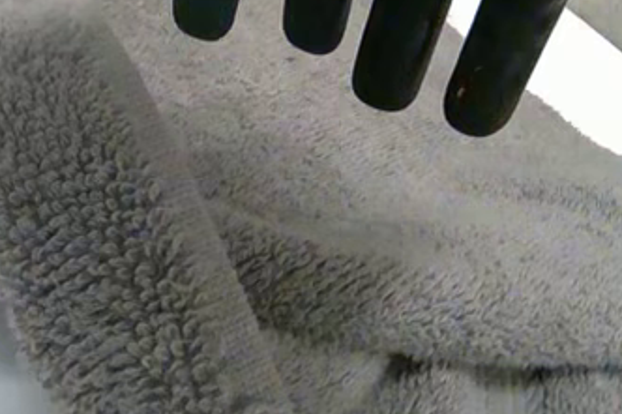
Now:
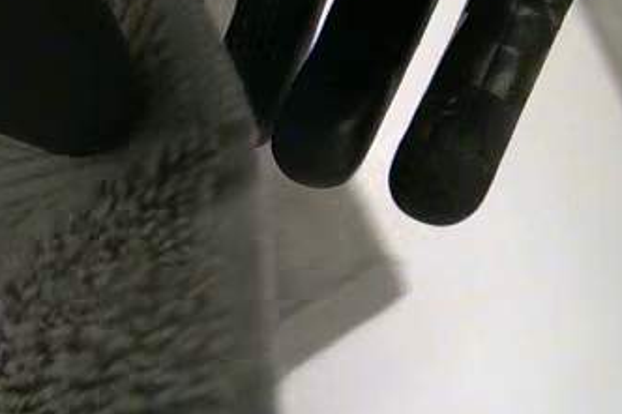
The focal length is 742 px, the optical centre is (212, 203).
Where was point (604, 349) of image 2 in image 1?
out of view
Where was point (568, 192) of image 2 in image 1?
out of view
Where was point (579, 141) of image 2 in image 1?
out of view
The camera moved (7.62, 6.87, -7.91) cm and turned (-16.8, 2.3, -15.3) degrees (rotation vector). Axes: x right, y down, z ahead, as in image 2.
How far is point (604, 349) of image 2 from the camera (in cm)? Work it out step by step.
Same point in image 1: out of view, so can't triangulate
Estimated depth ≈ 44.5 cm
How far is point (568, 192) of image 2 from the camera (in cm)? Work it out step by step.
Same point in image 1: out of view, so can't triangulate
Estimated depth ≈ 48.1 cm
